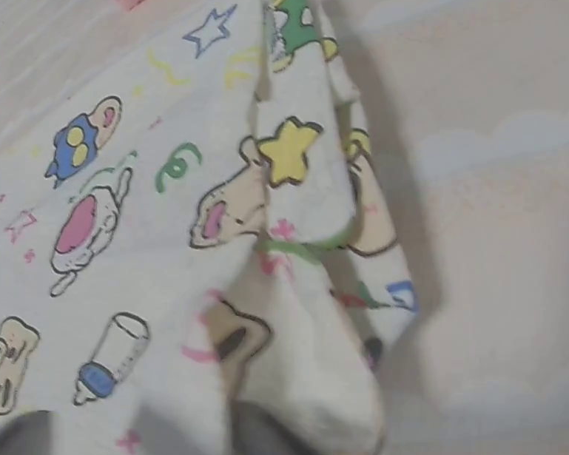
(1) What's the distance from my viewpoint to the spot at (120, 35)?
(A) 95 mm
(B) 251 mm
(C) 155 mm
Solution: B
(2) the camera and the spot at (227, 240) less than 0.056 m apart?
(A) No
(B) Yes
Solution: A
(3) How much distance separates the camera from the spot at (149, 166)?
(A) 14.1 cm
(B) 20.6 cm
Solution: A
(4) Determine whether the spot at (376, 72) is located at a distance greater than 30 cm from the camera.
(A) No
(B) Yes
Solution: A
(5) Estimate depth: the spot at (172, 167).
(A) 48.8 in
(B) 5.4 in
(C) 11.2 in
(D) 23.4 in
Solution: B
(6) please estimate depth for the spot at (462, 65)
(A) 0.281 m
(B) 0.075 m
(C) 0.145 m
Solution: C
